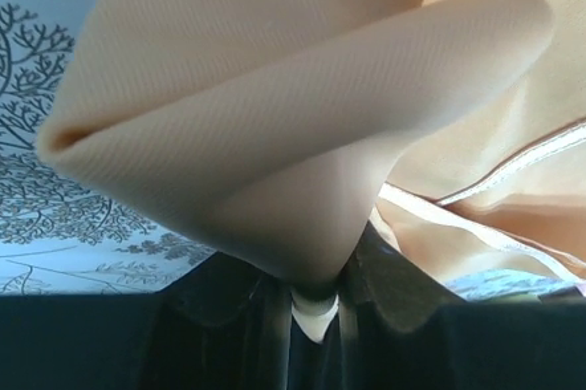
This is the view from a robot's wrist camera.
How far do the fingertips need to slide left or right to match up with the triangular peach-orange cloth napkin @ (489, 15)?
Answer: Right: 1.0 inches.
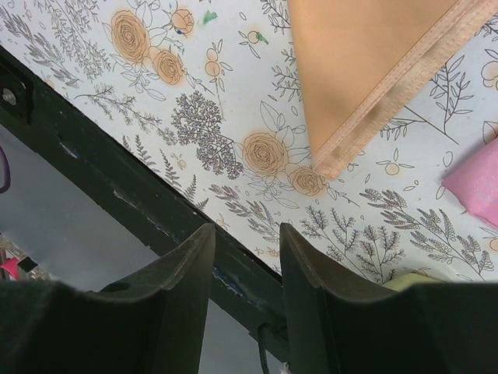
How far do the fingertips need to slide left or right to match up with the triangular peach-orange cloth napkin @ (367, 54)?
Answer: Right: 2.8 inches.
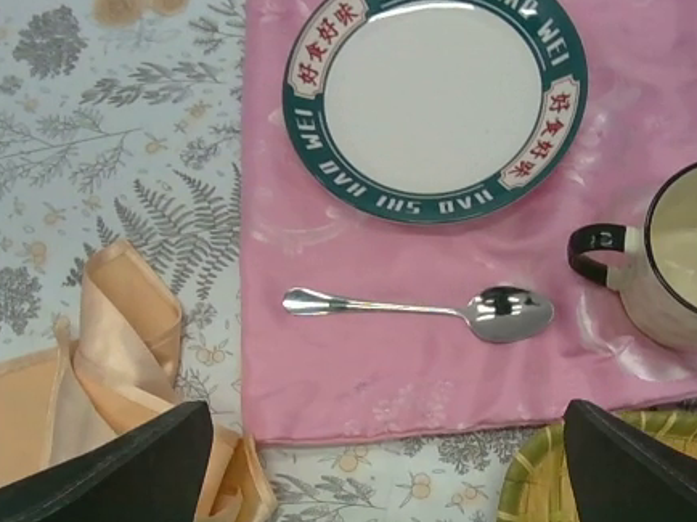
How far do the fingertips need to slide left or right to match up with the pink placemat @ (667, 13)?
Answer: Right: 7.3 inches.
